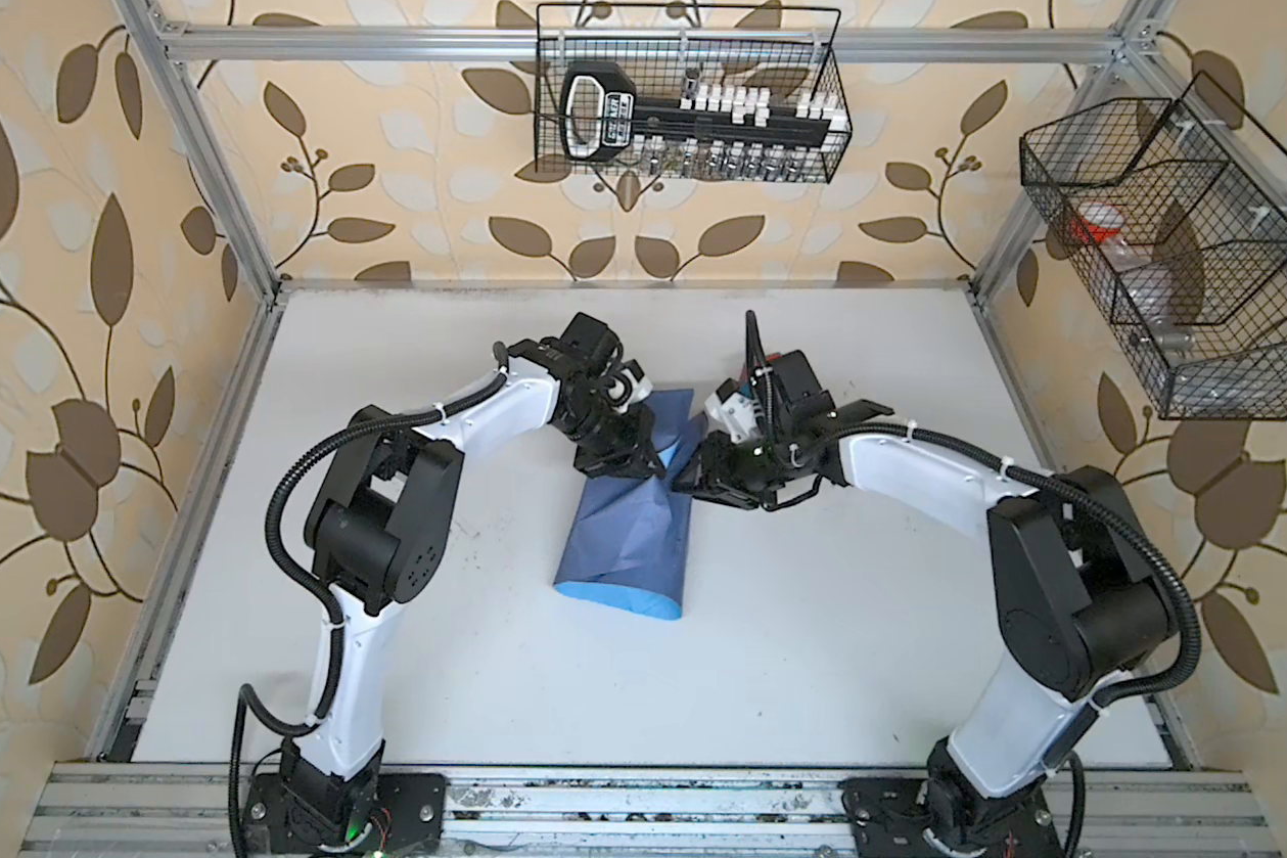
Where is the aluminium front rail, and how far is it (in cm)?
(87, 817), 76.4 cm
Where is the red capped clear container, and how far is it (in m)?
(1097, 221), 0.821 m
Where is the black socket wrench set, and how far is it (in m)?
(713, 131), 0.847 m
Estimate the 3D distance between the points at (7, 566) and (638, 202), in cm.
87.8
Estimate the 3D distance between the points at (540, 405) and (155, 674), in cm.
57.5
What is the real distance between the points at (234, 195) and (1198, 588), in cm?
133.4
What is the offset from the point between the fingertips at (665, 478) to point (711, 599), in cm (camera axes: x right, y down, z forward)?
5.3, 14.3, -1.8
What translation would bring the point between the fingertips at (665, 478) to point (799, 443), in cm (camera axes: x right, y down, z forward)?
10.0, -6.6, -21.7
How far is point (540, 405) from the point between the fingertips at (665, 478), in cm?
28.4
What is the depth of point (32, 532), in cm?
75.2
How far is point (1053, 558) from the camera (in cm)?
48.7
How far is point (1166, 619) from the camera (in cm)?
48.8
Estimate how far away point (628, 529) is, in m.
0.864
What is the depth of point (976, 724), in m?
0.619
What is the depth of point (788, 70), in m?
0.941
